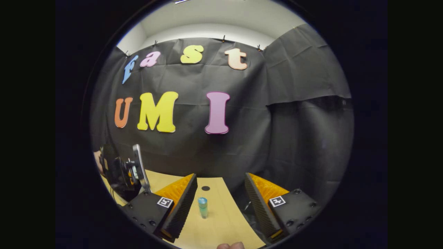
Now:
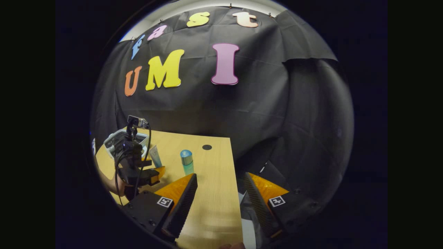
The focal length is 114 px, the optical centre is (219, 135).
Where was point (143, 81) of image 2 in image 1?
[134, 117]
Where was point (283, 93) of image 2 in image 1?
[267, 134]
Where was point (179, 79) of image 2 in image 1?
[174, 125]
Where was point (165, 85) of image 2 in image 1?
[159, 129]
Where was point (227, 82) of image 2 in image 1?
[219, 132]
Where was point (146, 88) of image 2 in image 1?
[138, 127]
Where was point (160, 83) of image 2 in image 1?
[153, 126]
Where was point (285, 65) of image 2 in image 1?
[268, 108]
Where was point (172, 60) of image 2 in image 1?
[166, 103]
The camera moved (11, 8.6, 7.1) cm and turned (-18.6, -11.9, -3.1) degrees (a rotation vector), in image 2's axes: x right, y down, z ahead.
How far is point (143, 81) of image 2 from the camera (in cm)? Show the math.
Same point in image 1: (134, 117)
Lens distortion: too large to triangulate
Estimated depth ≈ 62.7 cm
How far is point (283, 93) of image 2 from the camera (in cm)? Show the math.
Same point in image 1: (267, 134)
Lens distortion: too large to triangulate
Estimated depth ≈ 66.7 cm
